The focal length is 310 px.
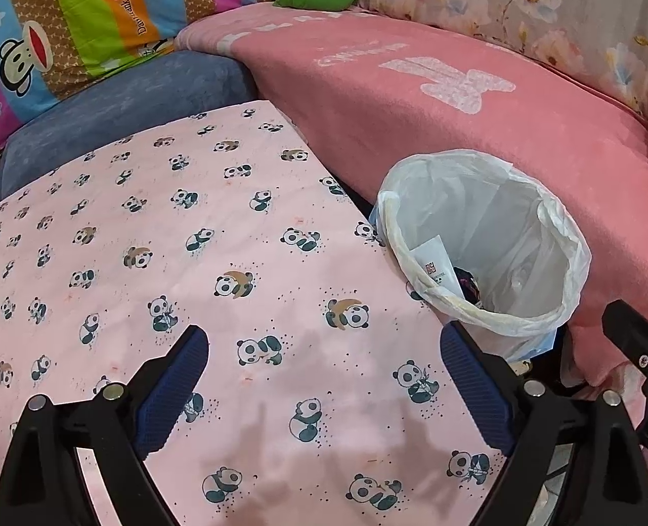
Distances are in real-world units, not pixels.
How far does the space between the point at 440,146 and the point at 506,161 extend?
4.15 inches

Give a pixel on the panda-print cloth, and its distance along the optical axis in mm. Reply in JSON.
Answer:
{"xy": [143, 262], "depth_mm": 279}

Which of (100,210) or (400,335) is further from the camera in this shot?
(100,210)

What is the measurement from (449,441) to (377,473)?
2.24 inches

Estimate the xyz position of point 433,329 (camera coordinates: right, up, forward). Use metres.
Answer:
(0.090, -0.056, 0.245)

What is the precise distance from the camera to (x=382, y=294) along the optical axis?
26.4 centimetres

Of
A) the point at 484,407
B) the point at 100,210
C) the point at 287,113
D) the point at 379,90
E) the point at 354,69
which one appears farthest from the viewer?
the point at 287,113

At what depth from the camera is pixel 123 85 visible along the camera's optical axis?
0.649m

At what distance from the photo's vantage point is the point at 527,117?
41.3cm

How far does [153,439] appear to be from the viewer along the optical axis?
0.218ft

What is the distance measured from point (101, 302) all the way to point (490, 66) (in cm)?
86.8

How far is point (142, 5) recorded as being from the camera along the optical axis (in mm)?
598

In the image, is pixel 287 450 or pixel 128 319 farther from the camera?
pixel 128 319

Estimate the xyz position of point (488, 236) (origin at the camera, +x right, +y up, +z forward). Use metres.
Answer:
(0.251, 0.036, 0.426)

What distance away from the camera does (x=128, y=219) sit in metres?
0.315

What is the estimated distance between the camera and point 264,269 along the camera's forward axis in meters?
0.279

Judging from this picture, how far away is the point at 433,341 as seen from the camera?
23.7cm

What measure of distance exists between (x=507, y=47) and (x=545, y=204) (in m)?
0.800
